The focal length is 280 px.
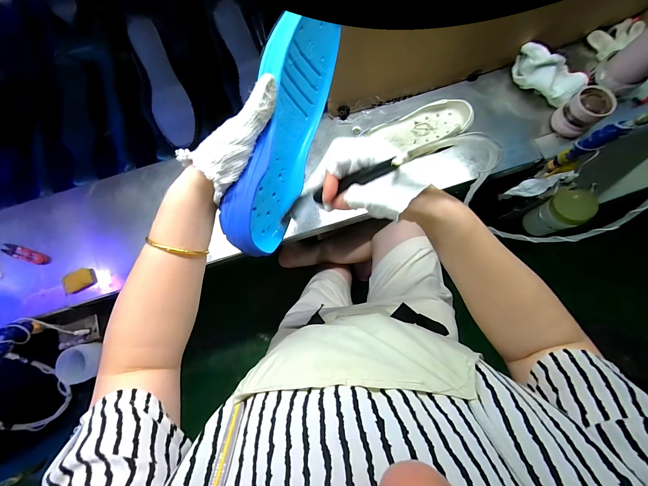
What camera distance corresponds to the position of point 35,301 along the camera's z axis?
1.783 ft

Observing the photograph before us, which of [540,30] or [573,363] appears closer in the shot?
[573,363]

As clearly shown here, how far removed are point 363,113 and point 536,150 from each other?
0.36 metres

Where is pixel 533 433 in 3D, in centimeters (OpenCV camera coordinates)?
(12.9, 11.8, 17.4)

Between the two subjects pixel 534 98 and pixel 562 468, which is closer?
pixel 562 468

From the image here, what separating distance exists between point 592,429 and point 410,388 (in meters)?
0.12

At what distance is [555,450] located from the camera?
16.4 cm

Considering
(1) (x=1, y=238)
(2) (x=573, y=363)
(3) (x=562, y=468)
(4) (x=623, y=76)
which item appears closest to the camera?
(3) (x=562, y=468)

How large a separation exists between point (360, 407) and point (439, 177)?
50.4cm

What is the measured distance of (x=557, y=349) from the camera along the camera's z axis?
258 millimetres

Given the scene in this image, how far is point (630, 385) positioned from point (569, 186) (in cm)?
53.8

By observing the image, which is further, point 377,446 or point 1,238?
point 1,238

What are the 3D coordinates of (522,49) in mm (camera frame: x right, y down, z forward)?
(387, -376, 550)

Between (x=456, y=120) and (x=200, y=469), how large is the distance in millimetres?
634

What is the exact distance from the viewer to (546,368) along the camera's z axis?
25.0cm

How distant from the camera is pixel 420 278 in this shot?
0.56m

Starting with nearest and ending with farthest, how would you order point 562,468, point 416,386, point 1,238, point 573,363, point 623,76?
point 562,468 < point 416,386 < point 573,363 < point 623,76 < point 1,238

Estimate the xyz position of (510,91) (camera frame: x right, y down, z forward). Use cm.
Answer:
(39.7, -32.1, 59.9)

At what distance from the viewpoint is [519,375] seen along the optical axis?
0.29 meters

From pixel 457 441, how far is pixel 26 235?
0.83 metres

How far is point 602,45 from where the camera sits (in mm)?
588

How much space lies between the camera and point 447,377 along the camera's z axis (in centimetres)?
22.1

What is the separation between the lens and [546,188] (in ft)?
1.96
